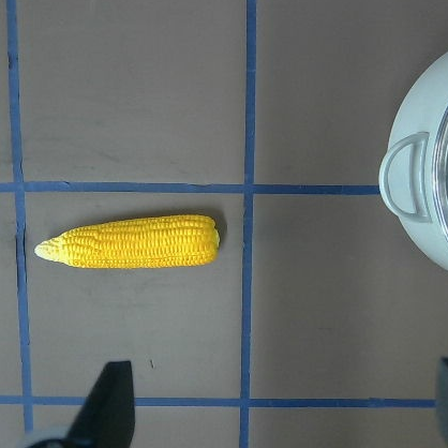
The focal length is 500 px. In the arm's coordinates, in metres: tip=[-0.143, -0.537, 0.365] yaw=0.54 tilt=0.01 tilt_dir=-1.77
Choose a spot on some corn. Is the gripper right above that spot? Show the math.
Corn: pixel (130, 242)
Spot straight below the gripper: (255, 209)
Error right in the image: about -0.122 m
Error up in the image: about -0.025 m
Image right, in the arm's axes = (cos(yaw), sin(yaw)) = (cos(0.54), sin(0.54)) = (0.858, 0.514)
Image up, in the arm's axes = (-sin(yaw), cos(yaw)) = (-0.514, 0.858)
Move = error right * image right + error up * image up = -0.122 * (0.858, 0.514) + (-0.025) * (-0.514, 0.858) = (-0.092, -0.084) m
Target = tip + move = (-0.143, -0.537) + (-0.092, -0.084) = (-0.235, -0.621) m
Distance to move = sqrt((-0.092)^2 + (-0.084)^2) = 0.125 m
Lined up (within 0.02 m)? 0.125 >= 0.02, so no
